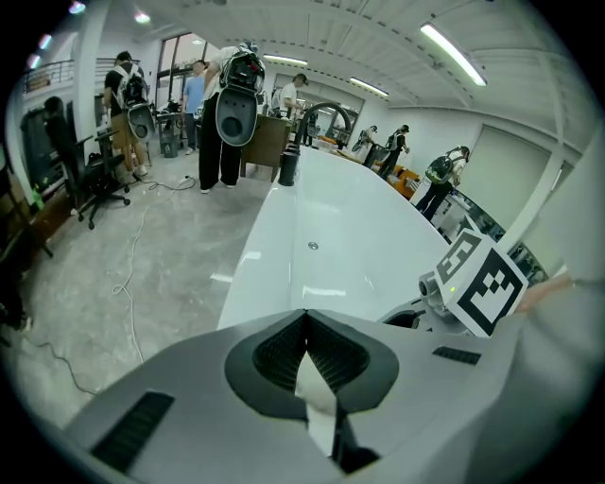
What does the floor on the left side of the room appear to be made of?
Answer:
The floor appears to be made of grey concrete or a similar stone-like material.
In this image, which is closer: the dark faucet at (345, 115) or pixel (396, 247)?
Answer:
dark faucet at (345, 115)
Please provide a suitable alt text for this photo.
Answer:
A fisheye view from a gripper shows a glossy white surface in a bright workshop where several people are standing.
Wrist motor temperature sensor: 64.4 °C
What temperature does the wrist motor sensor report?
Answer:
The wrist motor sensor reports a temperature of 64.4 °C.
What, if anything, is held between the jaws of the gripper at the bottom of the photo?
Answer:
Nothing clearly visible
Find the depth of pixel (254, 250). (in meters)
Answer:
0.203
